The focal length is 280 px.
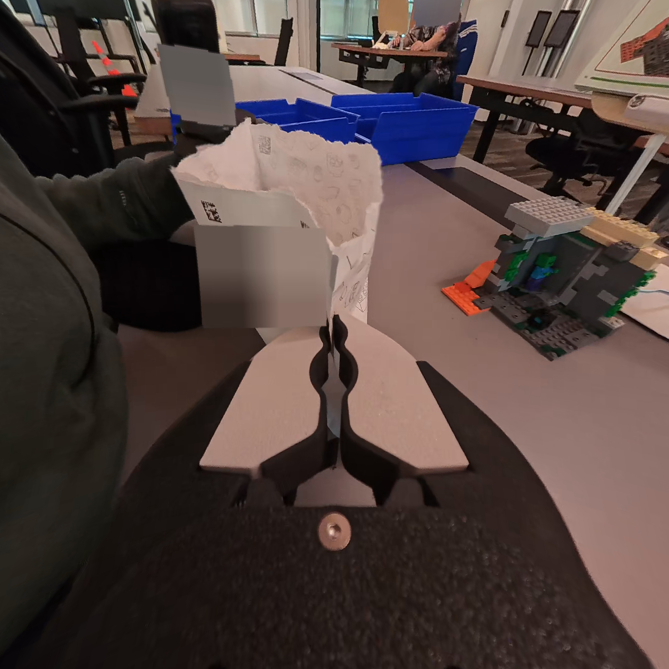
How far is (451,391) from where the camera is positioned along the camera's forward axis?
0.275ft

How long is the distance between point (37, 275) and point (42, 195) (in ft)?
0.324

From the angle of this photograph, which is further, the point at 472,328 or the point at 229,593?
the point at 472,328

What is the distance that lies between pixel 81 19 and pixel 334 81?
490.0cm

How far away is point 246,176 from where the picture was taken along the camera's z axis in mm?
164

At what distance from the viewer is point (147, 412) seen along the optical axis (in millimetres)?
220

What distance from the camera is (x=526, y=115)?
161.2 cm

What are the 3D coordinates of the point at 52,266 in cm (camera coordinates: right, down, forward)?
(-17.9, -4.3, 17.8)

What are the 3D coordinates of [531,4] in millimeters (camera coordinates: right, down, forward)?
(2459, -4127, 3509)

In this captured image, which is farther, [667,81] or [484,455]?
[667,81]

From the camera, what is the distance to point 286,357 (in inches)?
3.84

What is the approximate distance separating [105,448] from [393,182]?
62.4cm

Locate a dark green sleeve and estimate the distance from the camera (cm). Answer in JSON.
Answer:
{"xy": [119, 202], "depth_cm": 31.6}

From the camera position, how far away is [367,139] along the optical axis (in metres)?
0.608

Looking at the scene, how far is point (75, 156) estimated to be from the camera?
3.141 ft

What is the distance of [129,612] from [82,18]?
6.110m

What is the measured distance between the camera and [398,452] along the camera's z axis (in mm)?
67

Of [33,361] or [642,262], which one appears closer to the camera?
[33,361]
